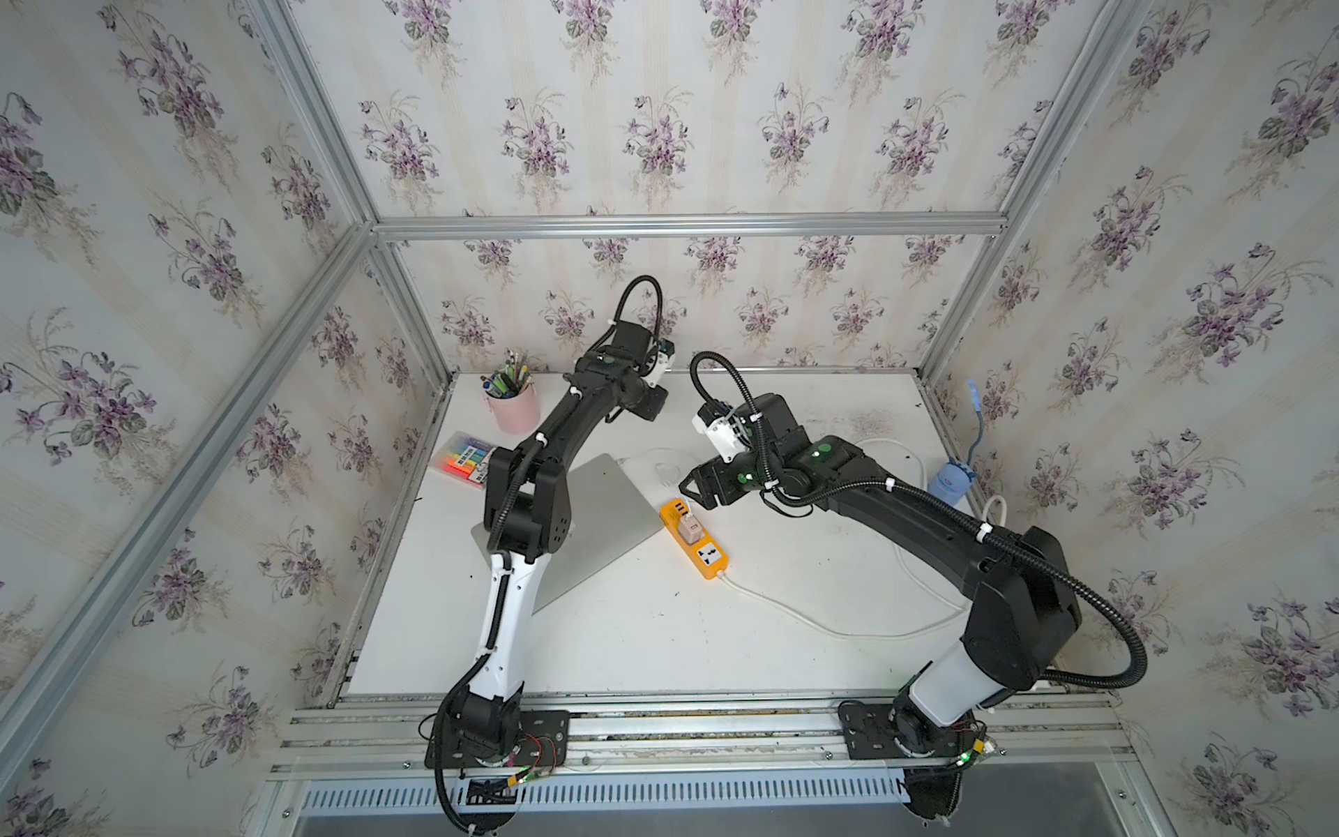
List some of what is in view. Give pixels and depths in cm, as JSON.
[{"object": "white charger adapter", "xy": [691, 528], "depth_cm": 87.6}, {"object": "orange power strip", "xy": [707, 556], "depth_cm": 89.3}, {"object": "pink pen cup", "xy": [510, 413], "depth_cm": 106.6}, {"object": "colourful sticky note pad", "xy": [459, 455], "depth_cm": 104.6}, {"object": "white power strip cord", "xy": [738, 586], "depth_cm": 88.8}, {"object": "silver laptop", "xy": [603, 496], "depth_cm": 100.8}]
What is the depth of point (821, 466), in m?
0.59
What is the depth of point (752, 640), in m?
0.83
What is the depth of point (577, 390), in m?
0.69
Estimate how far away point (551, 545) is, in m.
0.61
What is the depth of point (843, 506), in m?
0.57
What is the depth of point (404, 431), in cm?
109.8
